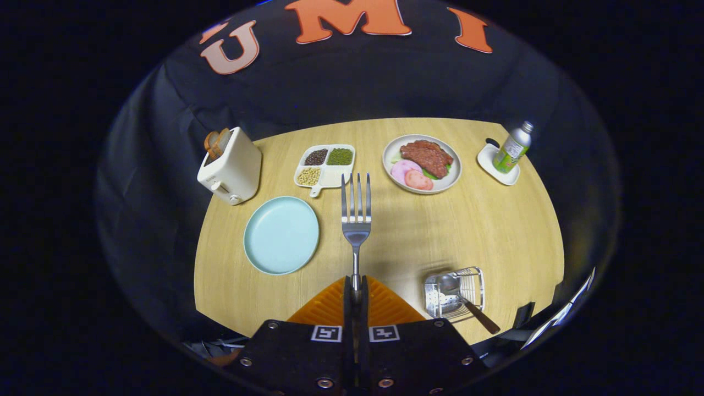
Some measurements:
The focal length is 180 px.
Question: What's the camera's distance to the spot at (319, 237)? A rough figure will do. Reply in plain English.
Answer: It's 0.38 m away.

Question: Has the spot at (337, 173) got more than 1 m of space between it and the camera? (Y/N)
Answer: N.

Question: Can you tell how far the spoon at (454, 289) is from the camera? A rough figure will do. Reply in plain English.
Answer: The camera is 0.26 m from the spoon at (454, 289).

